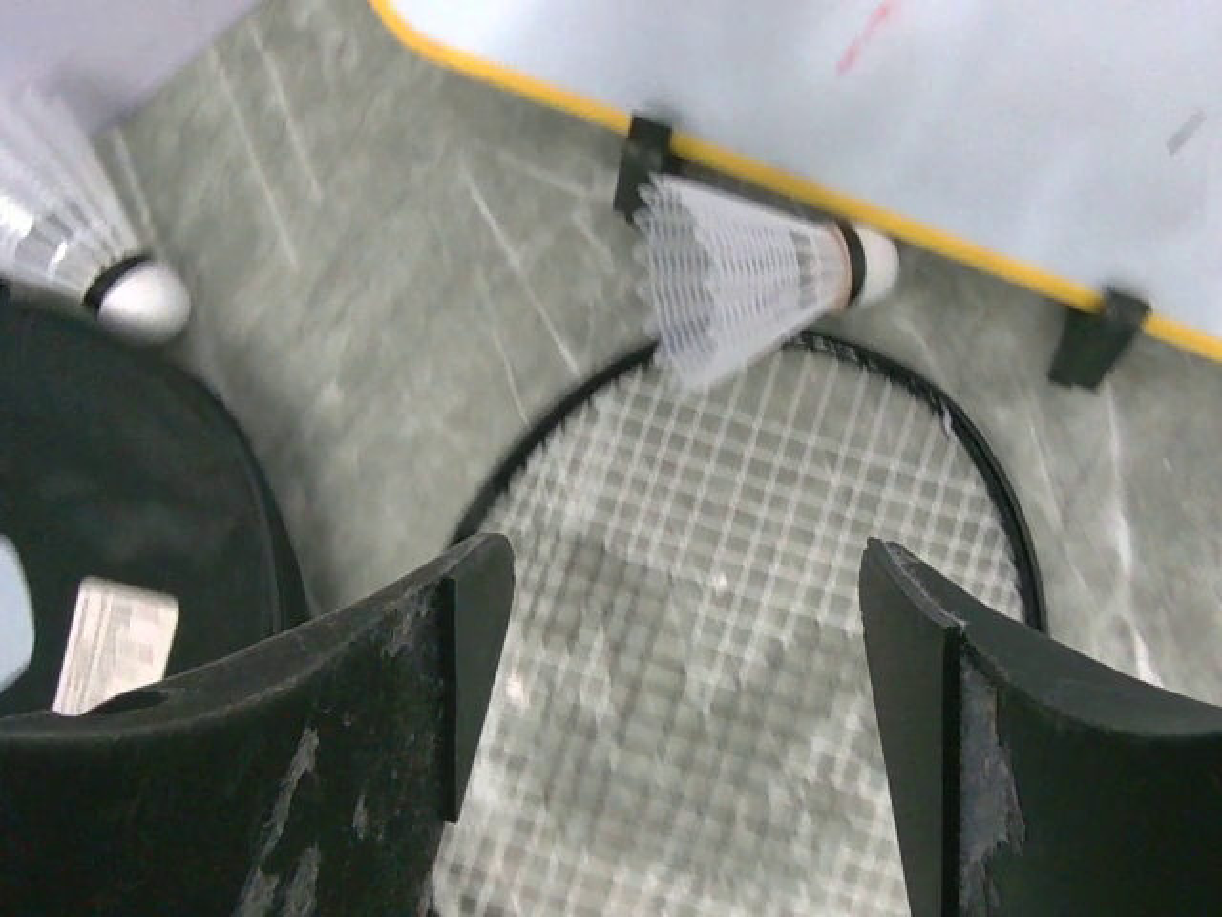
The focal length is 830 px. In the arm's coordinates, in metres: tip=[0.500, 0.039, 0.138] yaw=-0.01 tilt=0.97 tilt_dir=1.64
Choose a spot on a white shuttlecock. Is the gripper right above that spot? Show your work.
White shuttlecock: pixel (2, 186)
Spot straight below the gripper: (742, 549)
Offset right in the image ≈ -0.234 m
Offset up in the image ≈ 0.115 m
Image right, in the arm's axes = (cos(yaw), sin(yaw)) = (cos(-0.01), sin(-0.01)) = (1.000, -0.010)
Image up, in the arm's axes = (-sin(yaw), cos(yaw)) = (0.010, 1.000)
Move = offset right × image right + offset up × image up = -0.234 × (1.000, -0.010) + 0.115 × (0.010, 1.000) = (-0.233, 0.117) m
New position = tip + move = (0.500, 0.039) + (-0.233, 0.117) = (0.267, 0.156) m
Distance to move = √((-0.233)² + 0.117²) = 0.261 m
Lined up (within 0.02 m)? 0.261 ≥ 0.02, so no
